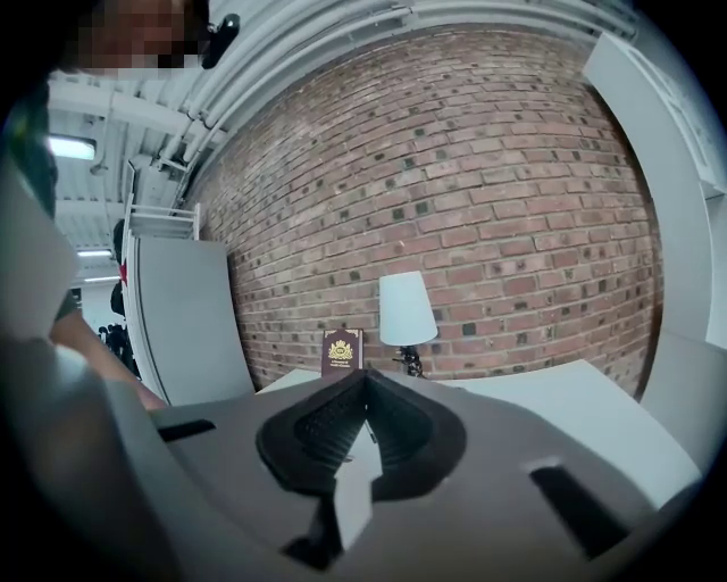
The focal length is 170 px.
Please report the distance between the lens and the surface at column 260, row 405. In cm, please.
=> ~5.3 centimetres
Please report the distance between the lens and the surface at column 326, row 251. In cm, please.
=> ~65.7 centimetres
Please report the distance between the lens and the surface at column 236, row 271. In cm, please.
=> ~92.1 centimetres
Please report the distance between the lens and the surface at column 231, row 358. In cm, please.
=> ~78.0 centimetres
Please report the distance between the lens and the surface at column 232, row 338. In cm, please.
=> ~81.5 centimetres
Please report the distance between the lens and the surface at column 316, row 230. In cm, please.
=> ~66.7 centimetres
